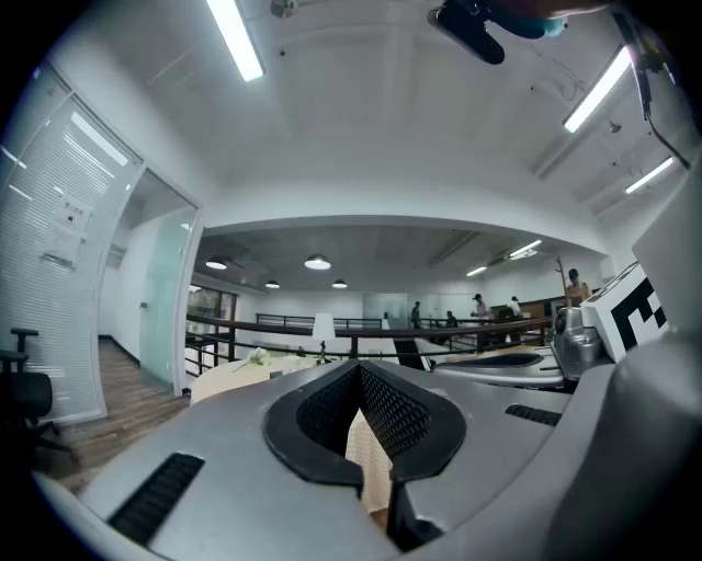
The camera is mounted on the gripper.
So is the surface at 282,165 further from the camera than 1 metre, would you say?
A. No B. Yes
B
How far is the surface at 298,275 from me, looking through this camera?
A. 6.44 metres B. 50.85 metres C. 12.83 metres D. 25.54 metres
A
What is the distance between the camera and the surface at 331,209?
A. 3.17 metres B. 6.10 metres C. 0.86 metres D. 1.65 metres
D
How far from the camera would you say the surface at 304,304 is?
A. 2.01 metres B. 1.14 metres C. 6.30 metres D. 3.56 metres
C
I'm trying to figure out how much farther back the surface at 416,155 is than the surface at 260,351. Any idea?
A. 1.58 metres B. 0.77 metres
B
